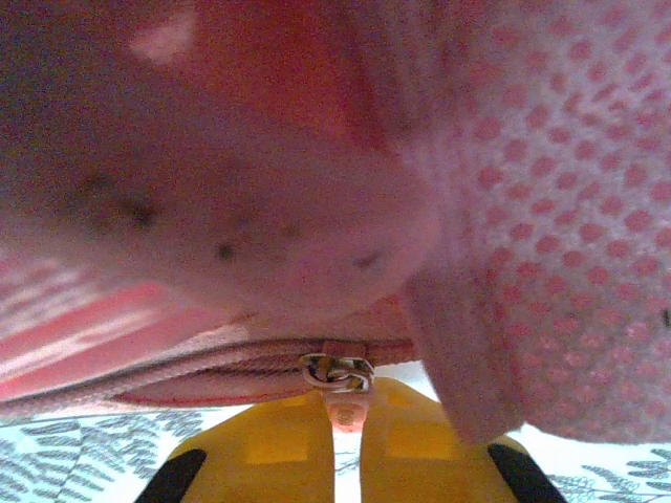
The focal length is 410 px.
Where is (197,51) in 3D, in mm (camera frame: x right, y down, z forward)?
(-26, -36, 73)

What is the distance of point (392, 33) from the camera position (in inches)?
2.59

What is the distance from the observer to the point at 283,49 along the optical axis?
7.2cm

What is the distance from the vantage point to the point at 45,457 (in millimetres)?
114

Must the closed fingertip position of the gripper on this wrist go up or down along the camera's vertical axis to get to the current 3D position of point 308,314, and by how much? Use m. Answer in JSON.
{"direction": "up", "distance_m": 0.021}

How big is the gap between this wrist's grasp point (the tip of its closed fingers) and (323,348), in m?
0.013

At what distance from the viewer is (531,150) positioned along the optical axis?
7.0 cm

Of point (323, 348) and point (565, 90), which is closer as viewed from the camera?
point (565, 90)

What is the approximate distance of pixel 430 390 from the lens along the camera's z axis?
0.105 meters

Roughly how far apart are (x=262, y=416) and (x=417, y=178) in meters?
0.051

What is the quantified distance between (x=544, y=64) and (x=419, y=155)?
2.4 centimetres

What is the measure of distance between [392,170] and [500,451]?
1.93 inches

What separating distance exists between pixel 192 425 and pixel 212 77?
0.089 metres

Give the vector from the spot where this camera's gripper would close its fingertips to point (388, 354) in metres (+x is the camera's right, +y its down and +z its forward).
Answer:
(0.010, -0.009, 0.005)

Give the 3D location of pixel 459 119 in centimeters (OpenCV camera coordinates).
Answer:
(2.0, -2.2, 6.9)

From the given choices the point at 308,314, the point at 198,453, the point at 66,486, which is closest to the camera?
the point at 198,453

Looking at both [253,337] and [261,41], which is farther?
[253,337]

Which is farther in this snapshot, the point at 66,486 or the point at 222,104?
the point at 66,486

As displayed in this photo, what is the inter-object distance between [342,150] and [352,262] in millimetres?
21

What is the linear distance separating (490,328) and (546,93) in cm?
4.3

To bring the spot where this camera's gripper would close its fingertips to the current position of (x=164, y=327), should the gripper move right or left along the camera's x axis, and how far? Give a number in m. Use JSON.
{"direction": "left", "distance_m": 0.040}

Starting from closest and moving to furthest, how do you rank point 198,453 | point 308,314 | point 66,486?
point 198,453, point 308,314, point 66,486

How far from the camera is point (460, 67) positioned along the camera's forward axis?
0.066 m

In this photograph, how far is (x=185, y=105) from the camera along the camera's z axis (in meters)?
0.074

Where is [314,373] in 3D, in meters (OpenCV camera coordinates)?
(-0.006, 0.029, 0.098)

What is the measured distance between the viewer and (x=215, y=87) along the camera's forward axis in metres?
0.074

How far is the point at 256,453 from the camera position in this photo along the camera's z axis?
6.4 cm
